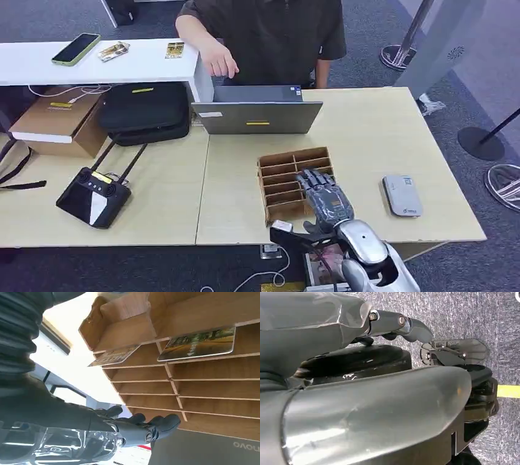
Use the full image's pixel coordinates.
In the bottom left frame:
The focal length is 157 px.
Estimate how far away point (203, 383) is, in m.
0.18
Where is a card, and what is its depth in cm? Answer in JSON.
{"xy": [197, 343], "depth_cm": 11.8}
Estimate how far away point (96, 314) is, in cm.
20.9
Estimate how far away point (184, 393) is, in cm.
18.6
